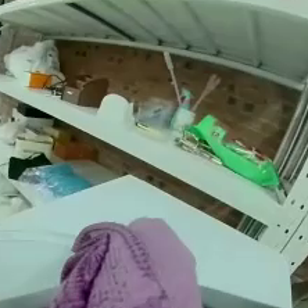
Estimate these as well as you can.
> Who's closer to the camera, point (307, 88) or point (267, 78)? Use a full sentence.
Looking at point (307, 88) and point (267, 78), what sits nearer the lens is point (307, 88).
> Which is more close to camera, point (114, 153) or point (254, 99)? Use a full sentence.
Of point (114, 153) and point (254, 99), the one in front from the camera's view is point (254, 99).
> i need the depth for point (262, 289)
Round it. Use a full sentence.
The camera depth at point (262, 289) is 19 centimeters.
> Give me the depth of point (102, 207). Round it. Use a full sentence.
The estimated depth of point (102, 207) from the camera is 25 centimeters.
